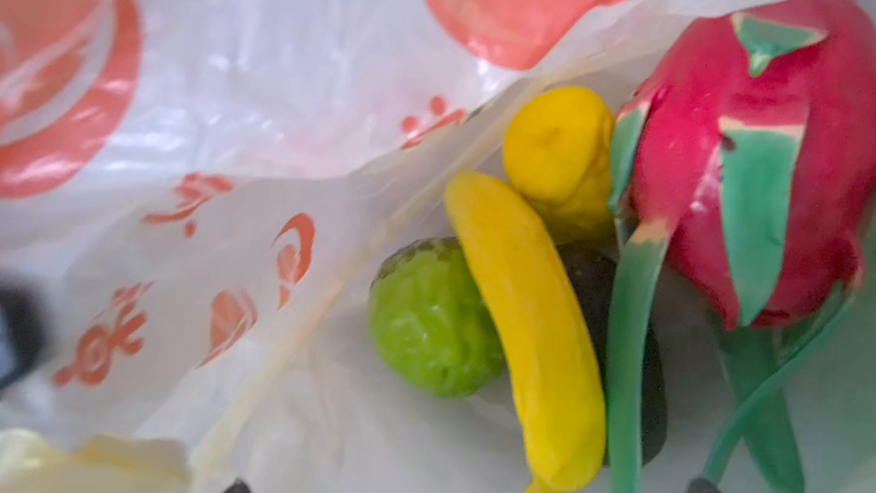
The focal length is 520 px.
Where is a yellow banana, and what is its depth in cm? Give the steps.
Location: (507, 246)
Endpoints: (492, 177), (578, 489)
Apparent span = √((578 - 492)² + (489 - 177)²) = 324 px
Physical span ≈ 12.1 cm
Distance from the camera = focal length · physical span / apparent span = 520 · 12.1 / 324 = 19.4 cm
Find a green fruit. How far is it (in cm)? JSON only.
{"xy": [431, 325], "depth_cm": 23.0}
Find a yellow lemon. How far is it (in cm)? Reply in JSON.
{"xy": [559, 137], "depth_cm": 23.1}
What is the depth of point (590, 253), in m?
0.23
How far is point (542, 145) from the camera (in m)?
0.23
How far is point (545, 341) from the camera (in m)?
0.19
